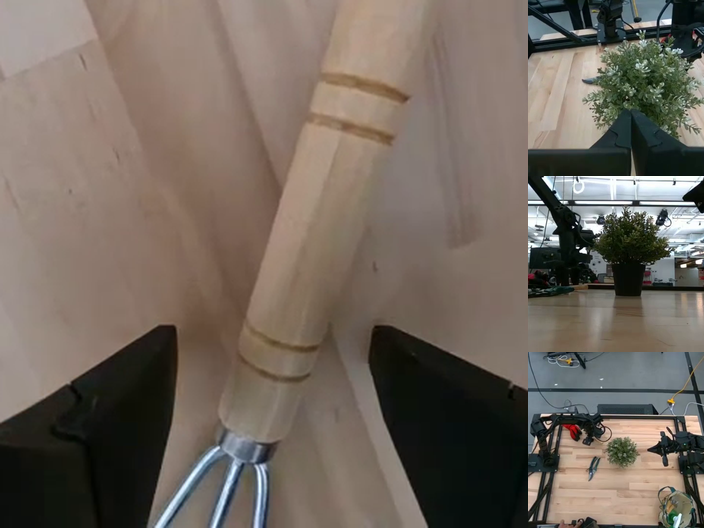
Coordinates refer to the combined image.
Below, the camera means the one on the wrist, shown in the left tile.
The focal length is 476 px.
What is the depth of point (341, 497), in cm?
11.7
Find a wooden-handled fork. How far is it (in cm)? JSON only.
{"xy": [305, 279], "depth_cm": 9.2}
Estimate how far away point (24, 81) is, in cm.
10.1
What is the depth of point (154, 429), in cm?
8.6
